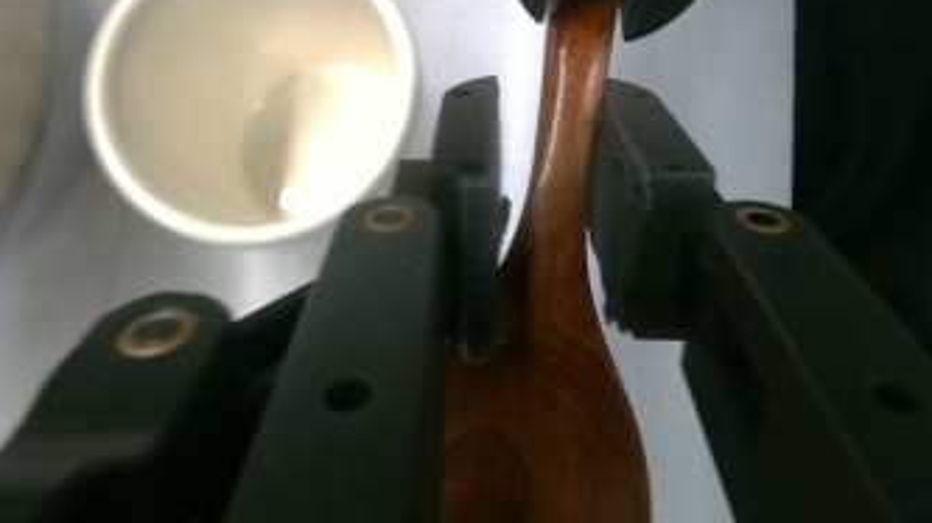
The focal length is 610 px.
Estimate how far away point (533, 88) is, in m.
0.19
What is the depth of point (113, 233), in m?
0.18
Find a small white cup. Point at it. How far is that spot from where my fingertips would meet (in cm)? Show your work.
Where the fingertips would meet: pixel (528, 161), depth ≈ 10.8 cm
Small white cup: pixel (250, 71), depth ≈ 16.4 cm
Forward = object depth - fingertip depth = 16.4 - 10.8 = 5.6 cm
Right of the fingertips ≈ -7.2 cm
Down from the fingertips ≈ -2.7 cm
Distance = sqrt(forward^2 + right^2 + down^2) = sqrt(5.6^2 + (-7.2)^2 + (-2.7)^2) = 9.5 cm
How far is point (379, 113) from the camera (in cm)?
18.3
